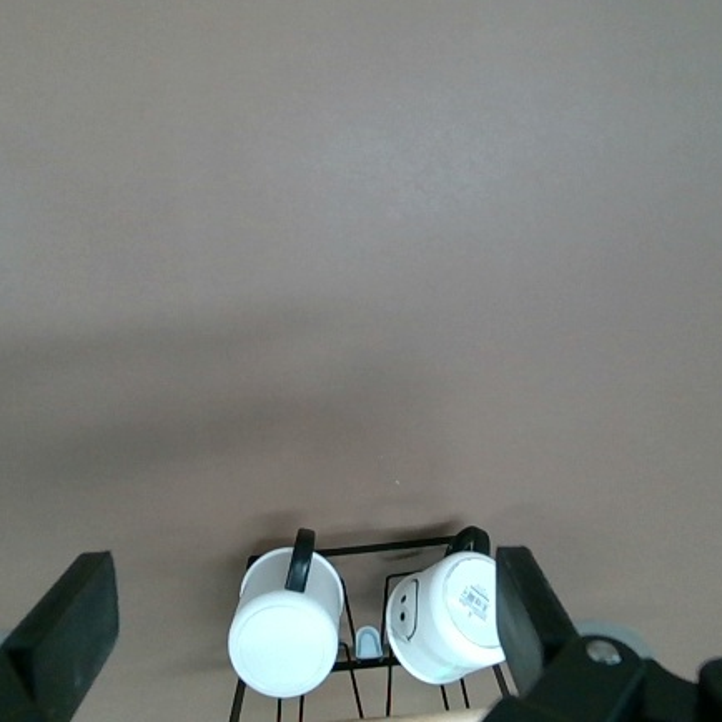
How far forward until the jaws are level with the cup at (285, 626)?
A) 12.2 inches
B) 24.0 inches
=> A) 12.2 inches
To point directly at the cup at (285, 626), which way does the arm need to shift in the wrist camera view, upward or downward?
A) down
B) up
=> A) down
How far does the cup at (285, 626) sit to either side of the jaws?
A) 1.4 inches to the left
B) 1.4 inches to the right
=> A) 1.4 inches to the left
